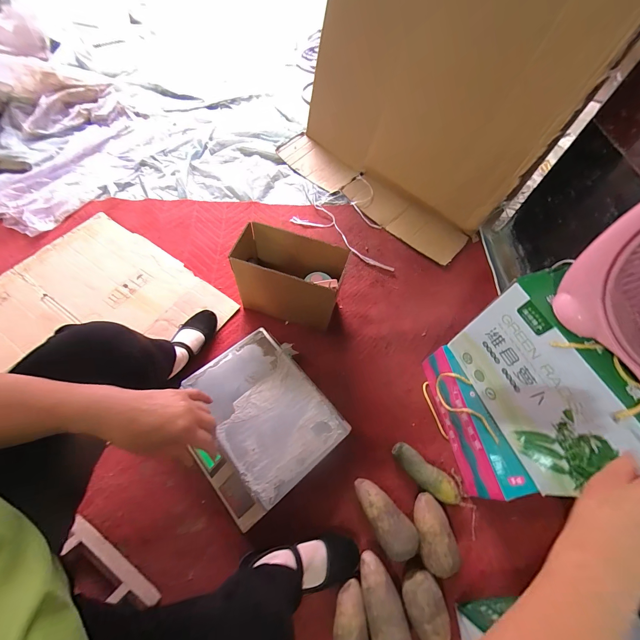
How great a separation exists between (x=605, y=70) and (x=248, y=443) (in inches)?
43.53

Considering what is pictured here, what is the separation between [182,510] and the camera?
65.9 cm

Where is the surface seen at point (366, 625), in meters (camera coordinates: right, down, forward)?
(0.088, 0.575, 0.555)

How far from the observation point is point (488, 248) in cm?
110.8

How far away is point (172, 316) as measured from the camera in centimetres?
86.3

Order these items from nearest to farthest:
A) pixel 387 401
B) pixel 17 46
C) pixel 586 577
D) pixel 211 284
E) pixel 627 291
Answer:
pixel 586 577
pixel 627 291
pixel 387 401
pixel 211 284
pixel 17 46

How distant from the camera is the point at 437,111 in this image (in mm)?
1156

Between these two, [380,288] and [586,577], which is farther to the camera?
[380,288]

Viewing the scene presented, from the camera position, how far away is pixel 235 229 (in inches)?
41.27

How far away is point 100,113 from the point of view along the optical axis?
4.346 feet

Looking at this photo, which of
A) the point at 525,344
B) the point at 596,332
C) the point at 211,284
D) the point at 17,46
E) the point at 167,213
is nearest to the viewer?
the point at 596,332

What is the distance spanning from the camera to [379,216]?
112.9 cm

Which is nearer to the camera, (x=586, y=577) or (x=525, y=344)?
(x=586, y=577)

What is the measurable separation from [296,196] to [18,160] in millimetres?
1123

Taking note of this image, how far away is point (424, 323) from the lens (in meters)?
0.911

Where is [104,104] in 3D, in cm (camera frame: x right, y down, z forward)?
(-96.7, -96.8, 132.3)

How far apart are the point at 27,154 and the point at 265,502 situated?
1.642m

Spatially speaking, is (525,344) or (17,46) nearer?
(525,344)

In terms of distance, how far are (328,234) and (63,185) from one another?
1.012m

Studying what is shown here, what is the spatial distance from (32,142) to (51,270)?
78.8cm

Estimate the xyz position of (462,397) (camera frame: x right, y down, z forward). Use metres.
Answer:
(0.332, 0.182, 0.688)

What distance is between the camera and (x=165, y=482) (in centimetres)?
67.9

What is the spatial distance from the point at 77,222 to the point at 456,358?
4.237 ft
